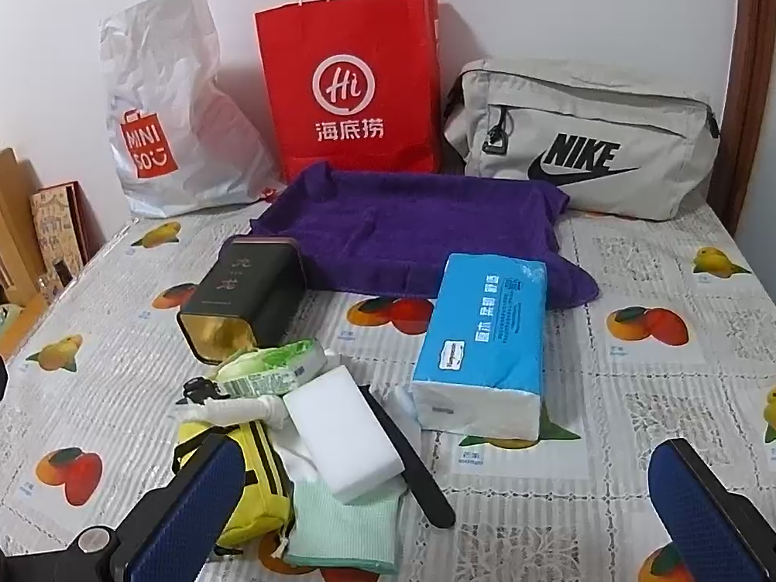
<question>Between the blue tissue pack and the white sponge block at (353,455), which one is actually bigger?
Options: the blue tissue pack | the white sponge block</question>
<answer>the blue tissue pack</answer>
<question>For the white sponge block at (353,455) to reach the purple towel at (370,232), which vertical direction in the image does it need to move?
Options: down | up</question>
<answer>up</answer>
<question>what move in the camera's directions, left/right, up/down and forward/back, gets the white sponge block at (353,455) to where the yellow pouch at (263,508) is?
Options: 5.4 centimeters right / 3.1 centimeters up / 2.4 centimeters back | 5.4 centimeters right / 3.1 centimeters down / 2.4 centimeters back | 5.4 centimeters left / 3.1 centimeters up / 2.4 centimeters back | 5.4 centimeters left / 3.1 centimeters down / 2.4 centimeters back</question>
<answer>5.4 centimeters left / 3.1 centimeters down / 2.4 centimeters back</answer>
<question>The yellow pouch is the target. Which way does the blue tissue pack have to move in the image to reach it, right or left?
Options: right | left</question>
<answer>left</answer>
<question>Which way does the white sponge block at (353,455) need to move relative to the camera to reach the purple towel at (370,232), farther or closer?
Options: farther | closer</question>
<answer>farther</answer>
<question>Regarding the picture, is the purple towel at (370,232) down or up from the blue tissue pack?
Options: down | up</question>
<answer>up</answer>
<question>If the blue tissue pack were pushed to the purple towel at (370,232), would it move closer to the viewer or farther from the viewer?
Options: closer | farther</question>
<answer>farther</answer>
